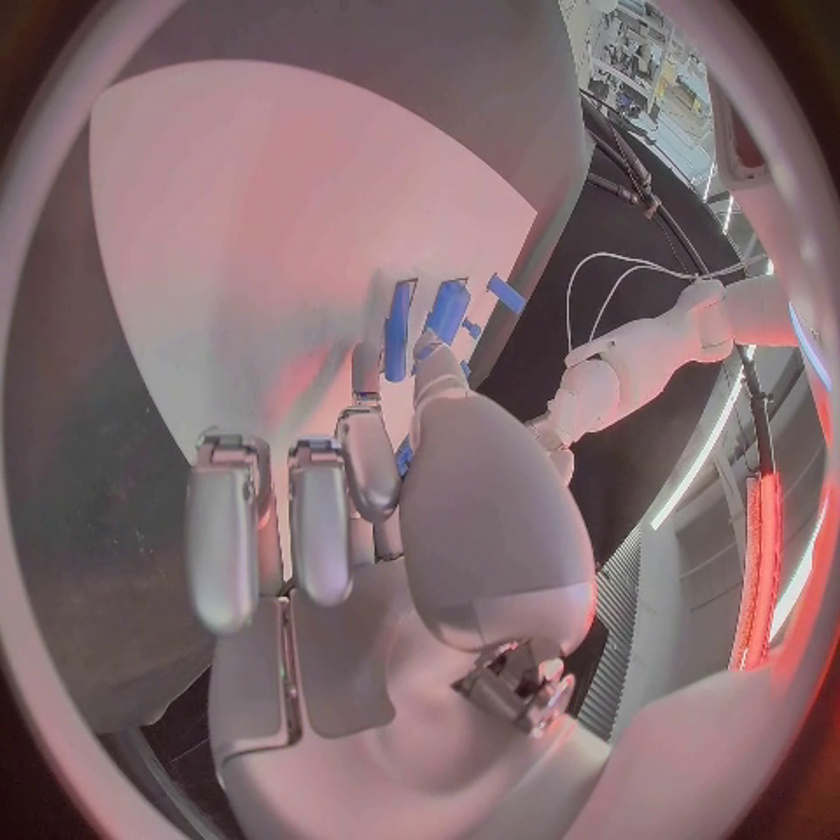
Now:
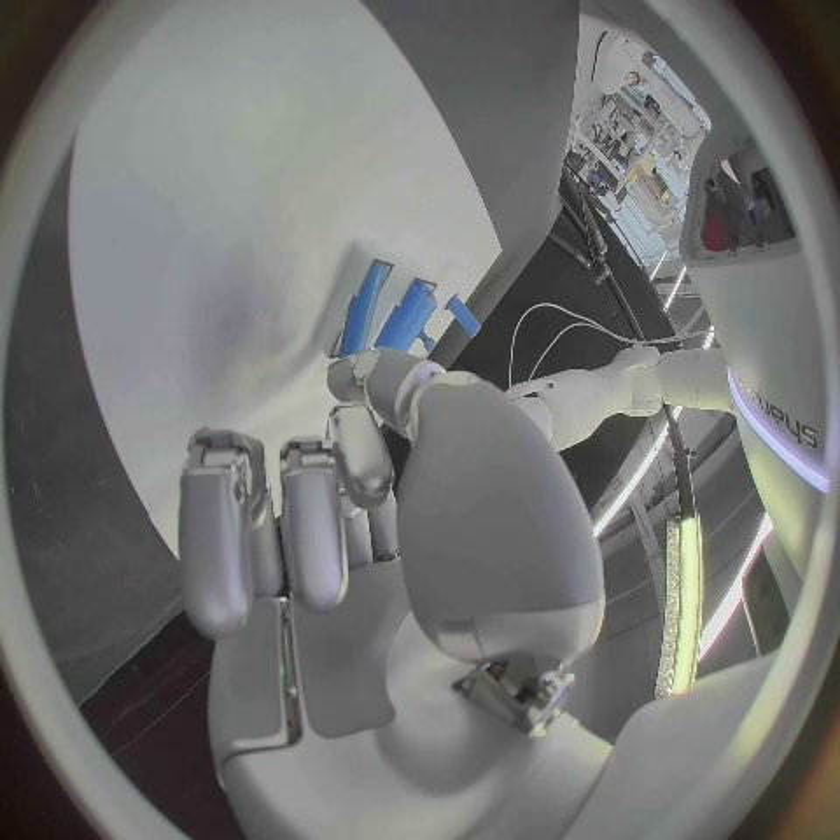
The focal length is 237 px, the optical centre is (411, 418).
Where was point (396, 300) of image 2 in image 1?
[427, 308]
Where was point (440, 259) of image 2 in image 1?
[469, 249]
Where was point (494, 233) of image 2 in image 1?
[523, 200]
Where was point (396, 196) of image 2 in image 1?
[405, 215]
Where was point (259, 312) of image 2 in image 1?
[306, 358]
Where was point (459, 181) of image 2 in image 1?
[467, 170]
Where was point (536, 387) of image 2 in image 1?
[598, 348]
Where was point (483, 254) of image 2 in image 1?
[517, 225]
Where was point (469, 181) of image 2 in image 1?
[478, 165]
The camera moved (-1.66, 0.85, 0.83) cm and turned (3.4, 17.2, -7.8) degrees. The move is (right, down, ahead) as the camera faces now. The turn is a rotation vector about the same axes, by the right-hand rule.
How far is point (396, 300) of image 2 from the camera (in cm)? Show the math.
Match in image 1: (427, 308)
Lens distortion: too large to triangulate
Depth by eye ≈ 14.0 cm
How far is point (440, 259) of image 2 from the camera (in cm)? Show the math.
Match in image 1: (469, 249)
Lens distortion: too large to triangulate
Depth by eye ≈ 18.3 cm
